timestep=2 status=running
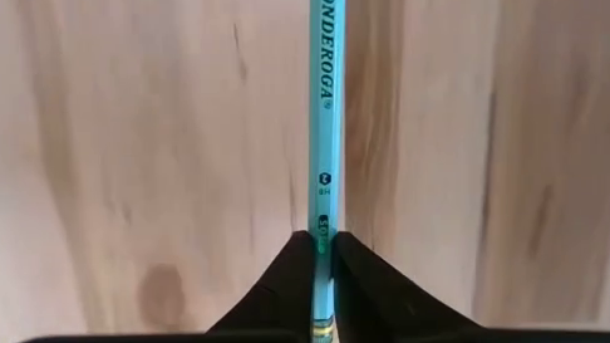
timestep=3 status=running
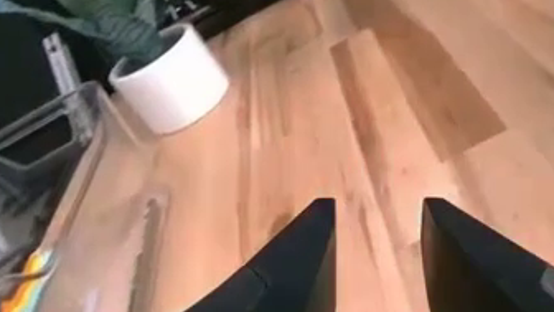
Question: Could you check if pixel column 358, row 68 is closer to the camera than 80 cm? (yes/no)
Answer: Yes

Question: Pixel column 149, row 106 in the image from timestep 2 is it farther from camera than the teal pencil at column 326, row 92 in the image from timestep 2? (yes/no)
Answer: Yes

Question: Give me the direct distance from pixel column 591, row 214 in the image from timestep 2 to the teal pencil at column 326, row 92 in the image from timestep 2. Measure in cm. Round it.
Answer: approx 10 cm

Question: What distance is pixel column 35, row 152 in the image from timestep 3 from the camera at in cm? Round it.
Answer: About 50 cm from the camera.

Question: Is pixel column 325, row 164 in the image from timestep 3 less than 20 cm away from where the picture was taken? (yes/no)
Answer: No

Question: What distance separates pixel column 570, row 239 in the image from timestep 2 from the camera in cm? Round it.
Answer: It's about 14 cm away.

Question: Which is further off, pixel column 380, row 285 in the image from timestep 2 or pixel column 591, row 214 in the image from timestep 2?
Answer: Pixel column 591, row 214 in the image from timestep 2 lies farther out.

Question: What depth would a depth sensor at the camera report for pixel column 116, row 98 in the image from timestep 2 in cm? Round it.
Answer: It's roughly 13 cm from the lens.

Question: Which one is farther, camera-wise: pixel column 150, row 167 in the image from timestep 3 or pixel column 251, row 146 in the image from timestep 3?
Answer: I'd go with pixel column 150, row 167 in the image from timestep 3.

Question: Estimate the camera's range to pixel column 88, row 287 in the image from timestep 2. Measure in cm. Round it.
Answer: Looks like 14 cm.

